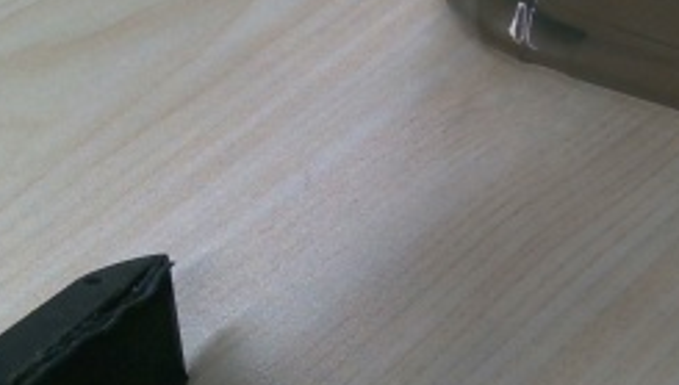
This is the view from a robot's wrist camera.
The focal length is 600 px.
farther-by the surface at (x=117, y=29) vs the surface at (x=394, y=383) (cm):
5
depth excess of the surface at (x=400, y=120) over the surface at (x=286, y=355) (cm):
2
